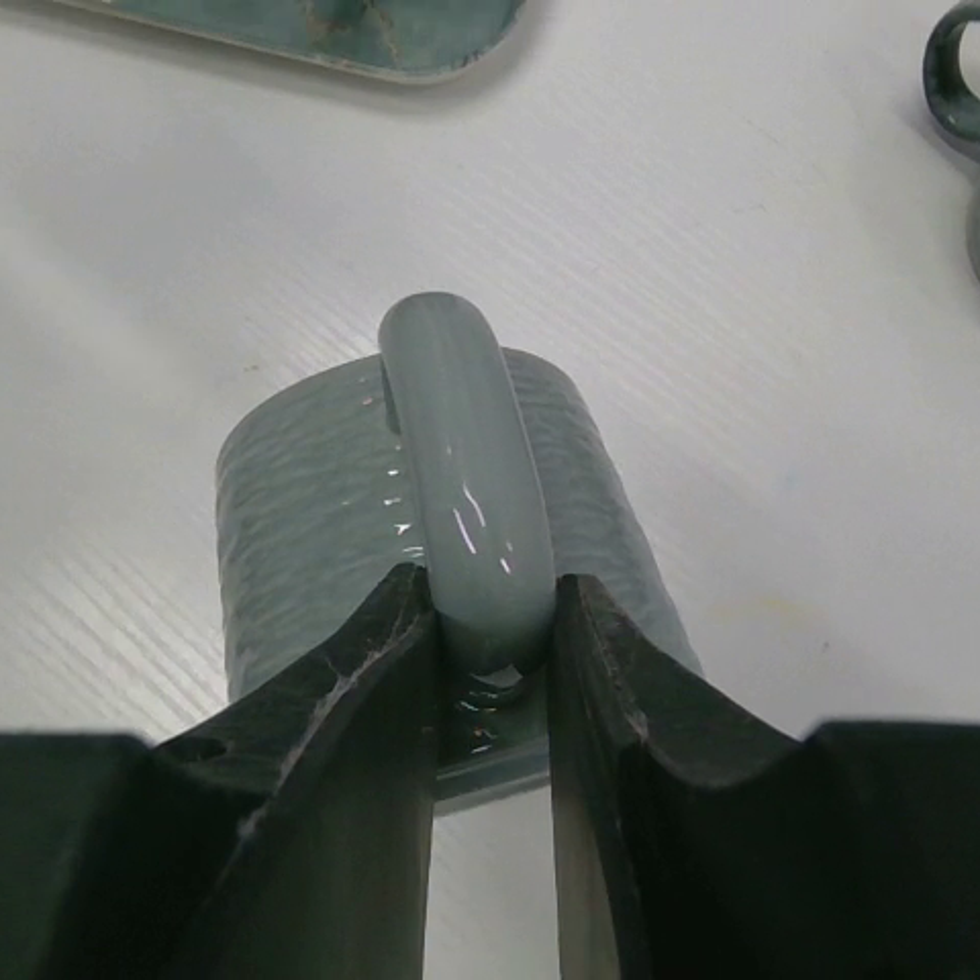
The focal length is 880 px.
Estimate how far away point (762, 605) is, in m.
0.287
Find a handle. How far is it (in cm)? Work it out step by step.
Pixel: (456, 417)
Edges: (426, 295), (520, 678)
Apparent size = √((520 − 426)² + (678 − 295)²) = 394 px
Actual size ≈ 6.1 cm
Distance from the camera = focal length × actual size / apparent size = 880 × 6.1 / 394 = 13.6 cm
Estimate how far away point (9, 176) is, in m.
0.326
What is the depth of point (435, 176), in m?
0.322
